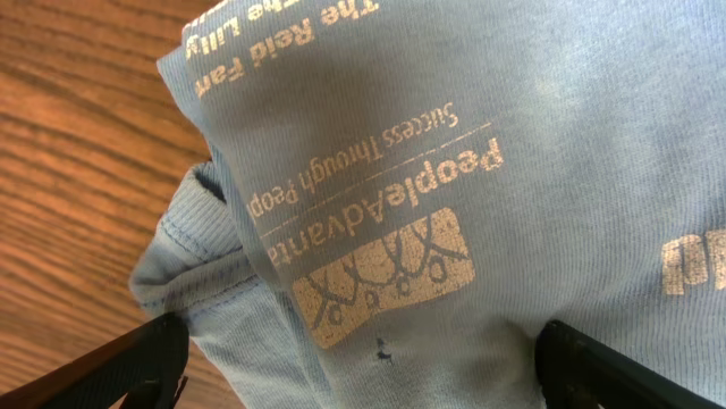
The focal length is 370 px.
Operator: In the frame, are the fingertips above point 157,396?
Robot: yes
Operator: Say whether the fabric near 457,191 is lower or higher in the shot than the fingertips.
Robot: higher
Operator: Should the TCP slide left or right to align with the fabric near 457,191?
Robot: right
